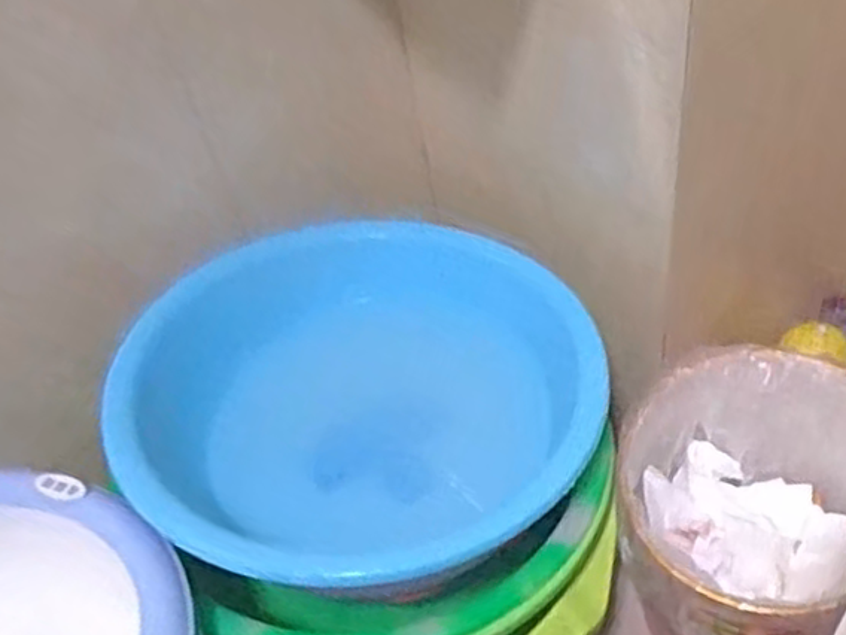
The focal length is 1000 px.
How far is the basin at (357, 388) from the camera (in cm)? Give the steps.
Endpoints: (100, 410), (610, 410)
Physical size ≈ 38.2 cm
Size in the image = 610 - 100 = 510 px
Depth = focal length × physical size / size in the image = 1000 × 38.2 / 510 = 74.9 cm
